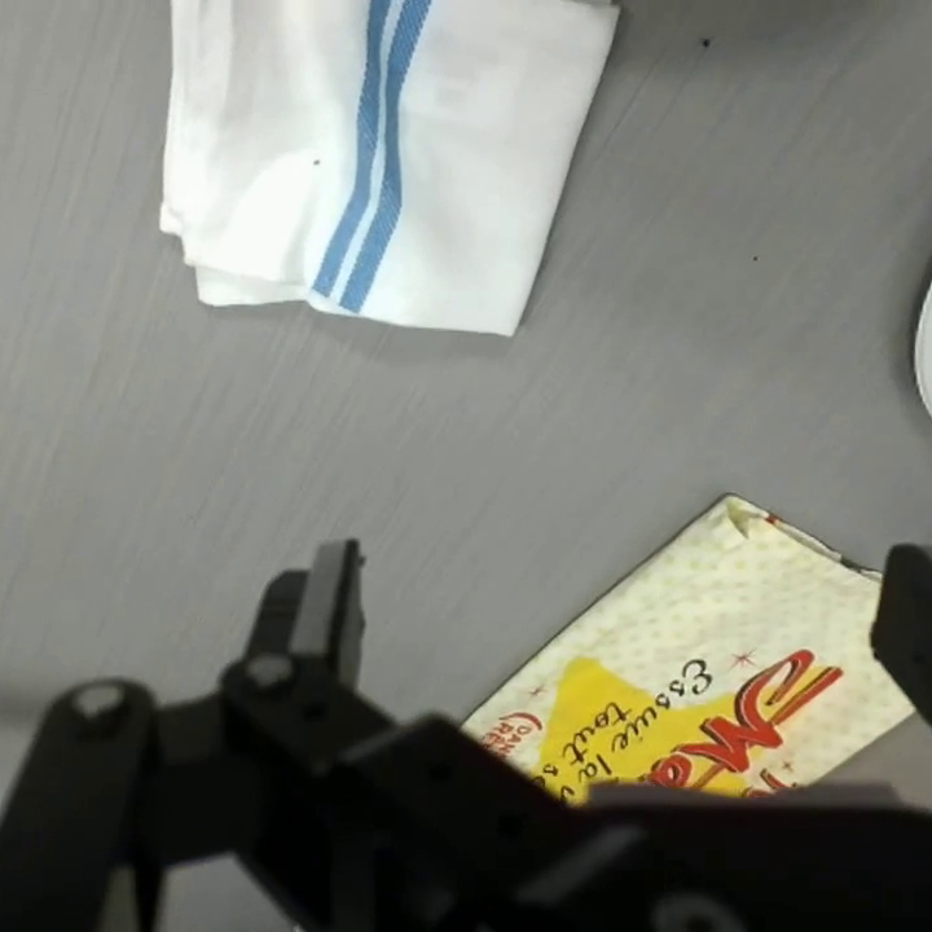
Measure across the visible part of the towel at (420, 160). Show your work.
True size ≈ 16.2 cm
Edge pixels: (166, 147), (567, 169)
Size in the image = √((567 - 166)² + (169 - 147)²) = 402 px
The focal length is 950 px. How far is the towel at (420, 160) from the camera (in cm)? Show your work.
Distance = focal length × true size / size in the image = 950 × 16.2 / 402 = 38.3 cm
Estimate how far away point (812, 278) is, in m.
0.463
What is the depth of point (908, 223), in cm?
45.0
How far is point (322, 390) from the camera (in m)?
0.465
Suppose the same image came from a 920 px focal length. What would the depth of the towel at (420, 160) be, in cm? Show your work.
Distance = focal length × true size / size in the image = 920 × 16.2 / 402 = 37.1 cm
